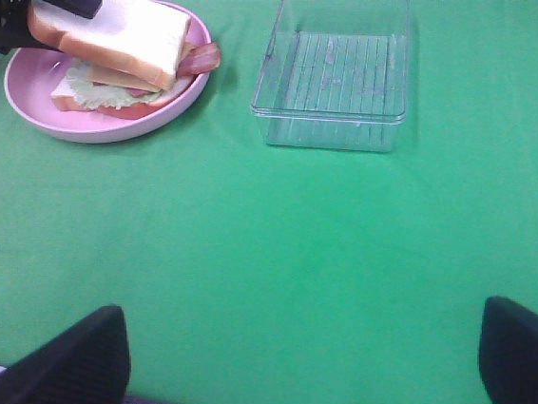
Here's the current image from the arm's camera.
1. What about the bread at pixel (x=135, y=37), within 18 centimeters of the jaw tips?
no
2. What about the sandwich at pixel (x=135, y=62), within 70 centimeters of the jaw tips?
yes
